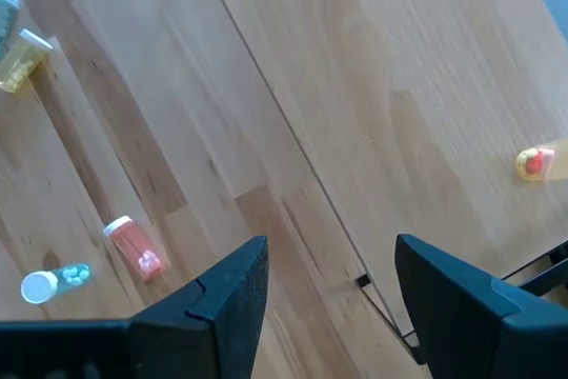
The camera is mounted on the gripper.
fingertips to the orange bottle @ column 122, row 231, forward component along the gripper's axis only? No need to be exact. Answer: Something like 22 centimeters.
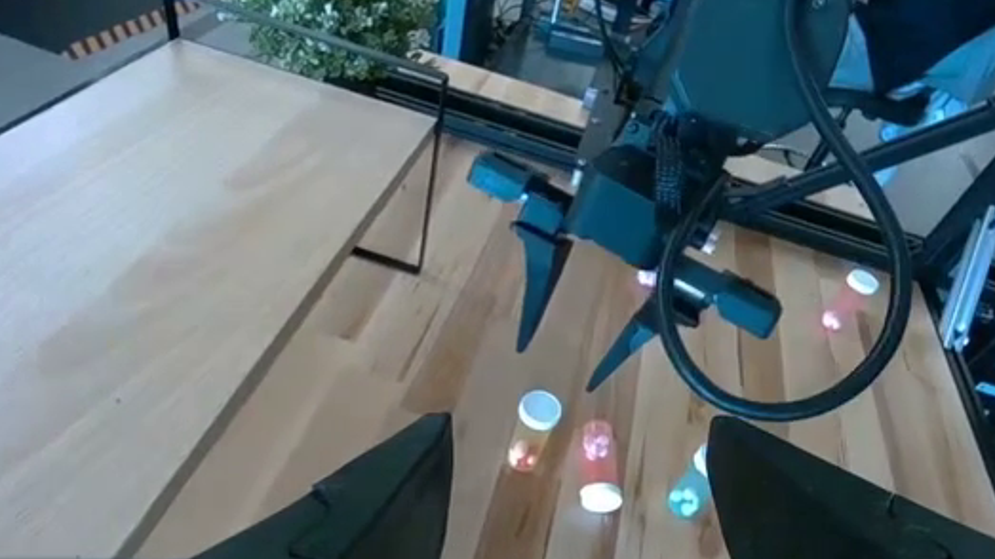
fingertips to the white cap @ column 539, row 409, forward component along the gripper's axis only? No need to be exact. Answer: Something like 26 centimeters.
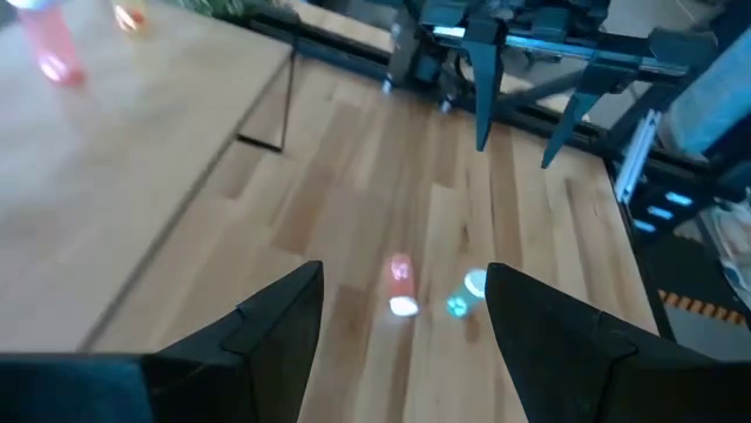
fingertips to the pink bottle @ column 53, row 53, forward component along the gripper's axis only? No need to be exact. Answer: Something like 19 centimeters.
